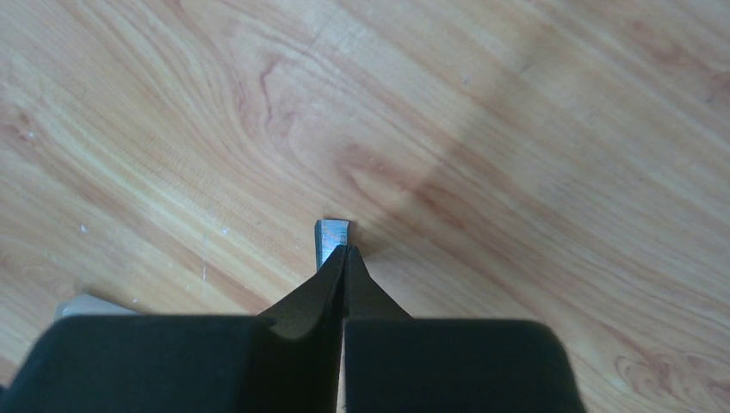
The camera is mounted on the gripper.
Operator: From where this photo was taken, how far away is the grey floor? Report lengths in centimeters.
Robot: can't see any grey floor
